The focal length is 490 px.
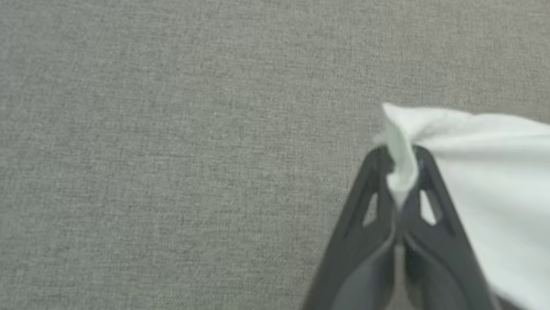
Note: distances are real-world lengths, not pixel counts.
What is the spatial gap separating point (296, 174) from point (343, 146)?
27 mm

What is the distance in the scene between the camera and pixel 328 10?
10.85 inches

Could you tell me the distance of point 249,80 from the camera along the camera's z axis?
25.6 centimetres

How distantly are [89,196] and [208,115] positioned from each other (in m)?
0.062

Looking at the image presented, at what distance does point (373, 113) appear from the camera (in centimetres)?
24.8

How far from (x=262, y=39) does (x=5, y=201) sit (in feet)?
0.449

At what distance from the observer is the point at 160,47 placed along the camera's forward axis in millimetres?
263

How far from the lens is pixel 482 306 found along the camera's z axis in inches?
2.55

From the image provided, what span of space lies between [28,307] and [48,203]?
4.2 centimetres

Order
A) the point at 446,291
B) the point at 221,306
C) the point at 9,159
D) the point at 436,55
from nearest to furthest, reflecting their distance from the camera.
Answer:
1. the point at 446,291
2. the point at 221,306
3. the point at 9,159
4. the point at 436,55

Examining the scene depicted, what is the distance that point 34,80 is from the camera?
0.839 ft

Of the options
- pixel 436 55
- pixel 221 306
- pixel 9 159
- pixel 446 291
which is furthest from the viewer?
pixel 436 55

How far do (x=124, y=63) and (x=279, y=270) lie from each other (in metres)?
0.127

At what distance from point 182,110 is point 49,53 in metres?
0.071

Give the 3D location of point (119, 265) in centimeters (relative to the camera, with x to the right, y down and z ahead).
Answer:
(-6.3, 4.5, 22.3)

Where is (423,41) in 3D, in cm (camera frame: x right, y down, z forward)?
(8.4, -6.5, 26.8)

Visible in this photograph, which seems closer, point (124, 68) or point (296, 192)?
point (296, 192)

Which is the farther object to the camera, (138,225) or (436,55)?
(436,55)

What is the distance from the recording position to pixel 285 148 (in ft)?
0.792

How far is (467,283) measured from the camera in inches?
2.68

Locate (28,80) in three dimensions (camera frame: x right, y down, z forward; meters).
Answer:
(-0.114, -0.036, 0.256)

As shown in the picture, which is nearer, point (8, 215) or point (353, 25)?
point (8, 215)

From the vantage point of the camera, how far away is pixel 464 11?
10.95 inches
